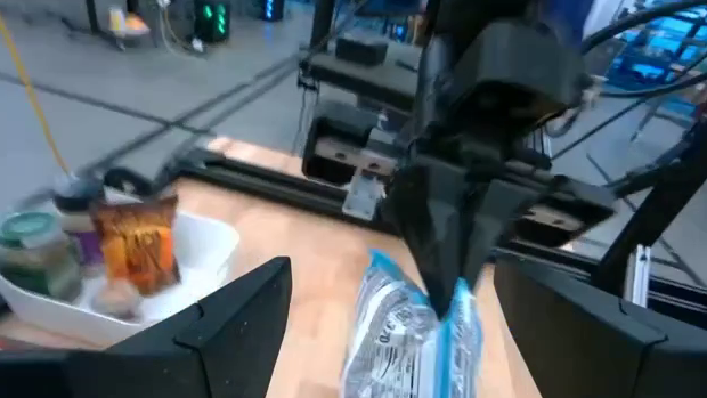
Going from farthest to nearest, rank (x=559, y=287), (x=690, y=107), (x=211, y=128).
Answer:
(x=690, y=107) > (x=211, y=128) > (x=559, y=287)

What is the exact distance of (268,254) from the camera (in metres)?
0.511

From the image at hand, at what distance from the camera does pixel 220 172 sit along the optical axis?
0.629 meters

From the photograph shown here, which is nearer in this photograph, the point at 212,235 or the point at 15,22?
the point at 212,235

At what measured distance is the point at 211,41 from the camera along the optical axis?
4.282m

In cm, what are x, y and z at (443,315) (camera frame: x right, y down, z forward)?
(4.1, 5.4, 16.9)

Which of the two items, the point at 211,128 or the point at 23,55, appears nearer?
the point at 211,128

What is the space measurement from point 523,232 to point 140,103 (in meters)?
3.069

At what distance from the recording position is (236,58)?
4057 millimetres

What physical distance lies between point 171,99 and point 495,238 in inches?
124.27

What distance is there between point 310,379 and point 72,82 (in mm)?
3315

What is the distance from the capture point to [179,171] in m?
0.605

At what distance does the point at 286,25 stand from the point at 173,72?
8.106 feet

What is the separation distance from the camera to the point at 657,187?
49.7 centimetres

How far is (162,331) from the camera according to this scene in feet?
0.207

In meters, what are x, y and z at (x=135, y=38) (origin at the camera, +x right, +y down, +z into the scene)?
(-2.145, -1.580, 3.624)

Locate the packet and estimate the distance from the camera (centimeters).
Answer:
(416,334), 16.3 centimeters

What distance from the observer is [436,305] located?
17.5 cm
